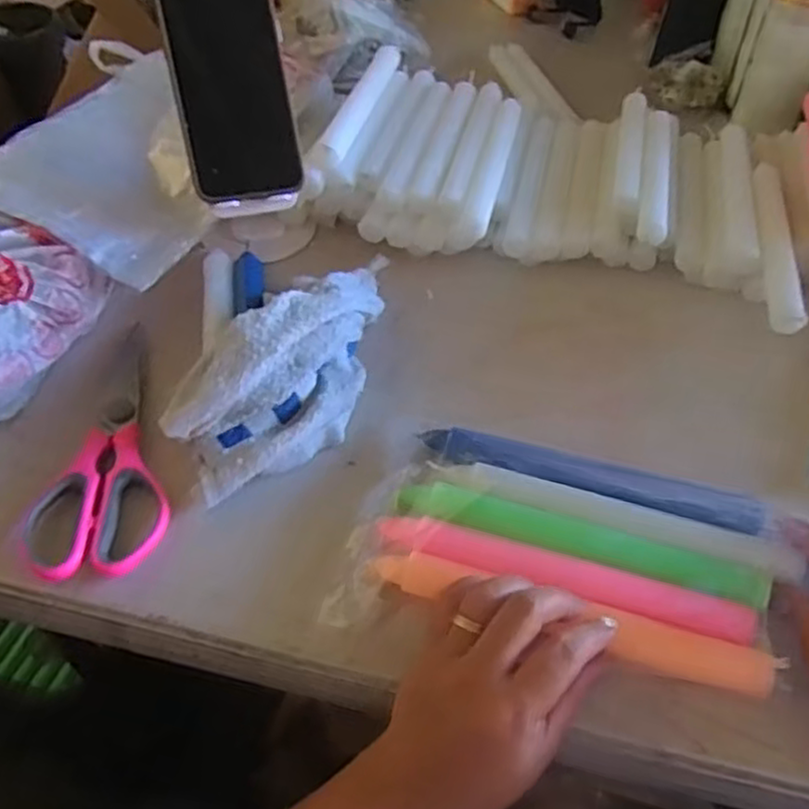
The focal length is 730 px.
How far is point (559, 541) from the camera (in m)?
0.397
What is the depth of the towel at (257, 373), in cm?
47.4
